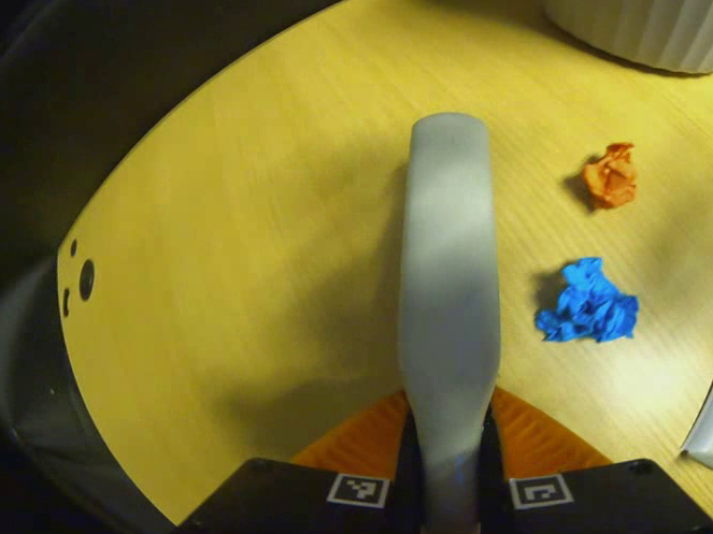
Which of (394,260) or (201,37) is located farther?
(201,37)

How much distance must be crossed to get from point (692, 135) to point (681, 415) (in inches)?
7.10

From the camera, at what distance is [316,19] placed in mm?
258

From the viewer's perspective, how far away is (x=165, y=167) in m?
0.285

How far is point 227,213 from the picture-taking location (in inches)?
9.03

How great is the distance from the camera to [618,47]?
124mm

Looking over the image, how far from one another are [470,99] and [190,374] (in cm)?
27.8

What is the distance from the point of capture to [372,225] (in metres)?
0.182

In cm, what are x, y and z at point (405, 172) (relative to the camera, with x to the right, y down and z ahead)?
(2.6, -5.9, 18.0)

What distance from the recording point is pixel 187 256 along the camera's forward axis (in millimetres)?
239

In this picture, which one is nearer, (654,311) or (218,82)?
(654,311)

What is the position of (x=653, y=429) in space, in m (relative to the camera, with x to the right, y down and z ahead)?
(0.132, 0.097, 0.102)

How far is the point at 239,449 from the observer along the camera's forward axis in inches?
7.54

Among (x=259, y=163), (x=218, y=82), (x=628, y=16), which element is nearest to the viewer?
(x=628, y=16)

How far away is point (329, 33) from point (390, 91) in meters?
0.125

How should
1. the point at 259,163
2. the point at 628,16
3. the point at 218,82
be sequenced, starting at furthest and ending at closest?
1. the point at 218,82
2. the point at 259,163
3. the point at 628,16

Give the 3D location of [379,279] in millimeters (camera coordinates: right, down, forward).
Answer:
(11, 7, 174)

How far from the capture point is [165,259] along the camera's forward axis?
0.251m

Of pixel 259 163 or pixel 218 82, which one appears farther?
pixel 218 82

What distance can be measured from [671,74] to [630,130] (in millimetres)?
81

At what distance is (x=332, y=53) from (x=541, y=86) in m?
0.171

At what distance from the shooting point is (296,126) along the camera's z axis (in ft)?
0.731

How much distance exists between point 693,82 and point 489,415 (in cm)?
26.4
